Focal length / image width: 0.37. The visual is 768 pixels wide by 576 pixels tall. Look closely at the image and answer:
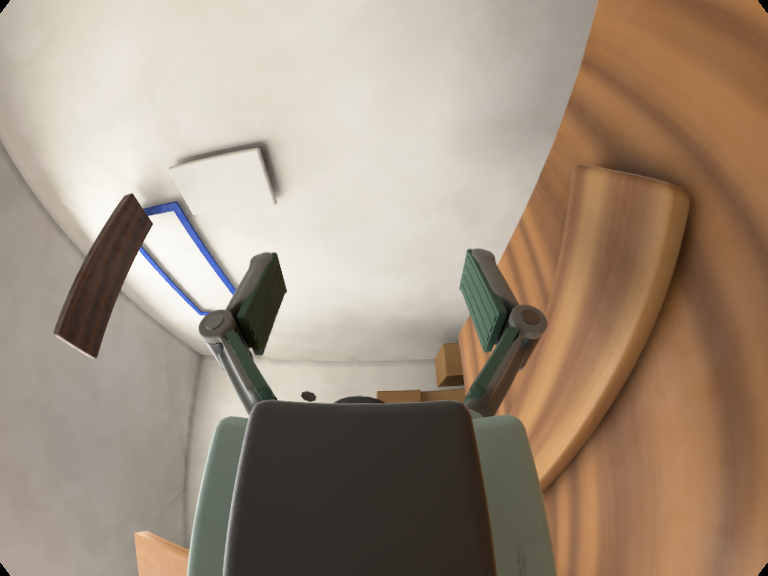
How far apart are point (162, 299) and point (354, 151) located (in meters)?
1.642

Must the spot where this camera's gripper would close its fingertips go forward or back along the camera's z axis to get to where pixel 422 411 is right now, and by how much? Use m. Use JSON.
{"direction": "back", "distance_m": 0.101}

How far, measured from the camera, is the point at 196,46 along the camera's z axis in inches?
17.11

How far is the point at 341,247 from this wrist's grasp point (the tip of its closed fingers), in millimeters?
1069

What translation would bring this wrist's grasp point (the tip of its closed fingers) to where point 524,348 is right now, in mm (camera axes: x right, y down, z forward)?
(57, 29, -43)

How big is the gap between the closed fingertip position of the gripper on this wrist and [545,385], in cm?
13.0

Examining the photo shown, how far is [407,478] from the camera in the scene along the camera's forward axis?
0.028 meters

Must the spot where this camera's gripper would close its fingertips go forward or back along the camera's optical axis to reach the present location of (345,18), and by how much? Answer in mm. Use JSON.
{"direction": "forward", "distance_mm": 316}

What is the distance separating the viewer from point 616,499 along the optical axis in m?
0.087

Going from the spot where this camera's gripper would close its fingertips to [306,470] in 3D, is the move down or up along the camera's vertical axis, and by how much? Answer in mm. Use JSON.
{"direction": "down", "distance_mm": 29}

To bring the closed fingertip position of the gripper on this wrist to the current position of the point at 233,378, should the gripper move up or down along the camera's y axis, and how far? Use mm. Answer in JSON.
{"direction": "down", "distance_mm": 38}

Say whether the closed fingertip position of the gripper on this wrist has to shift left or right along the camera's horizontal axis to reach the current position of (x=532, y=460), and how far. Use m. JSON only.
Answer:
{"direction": "right", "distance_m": 0.037}

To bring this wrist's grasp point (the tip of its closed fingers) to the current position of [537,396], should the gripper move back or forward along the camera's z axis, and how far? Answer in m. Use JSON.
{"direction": "forward", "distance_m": 0.026}

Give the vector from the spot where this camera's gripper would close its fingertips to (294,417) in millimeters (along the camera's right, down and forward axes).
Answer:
(-6, 25, -103)

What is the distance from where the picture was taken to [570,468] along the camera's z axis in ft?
0.447

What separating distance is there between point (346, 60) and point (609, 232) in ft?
2.414

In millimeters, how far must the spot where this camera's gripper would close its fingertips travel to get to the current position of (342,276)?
1238

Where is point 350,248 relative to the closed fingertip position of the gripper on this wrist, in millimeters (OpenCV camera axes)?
(-135, -159, 1049)

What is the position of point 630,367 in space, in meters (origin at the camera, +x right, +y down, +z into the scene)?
(0.119, 0.038, 0.097)

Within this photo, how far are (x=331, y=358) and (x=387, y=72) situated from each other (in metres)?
2.204
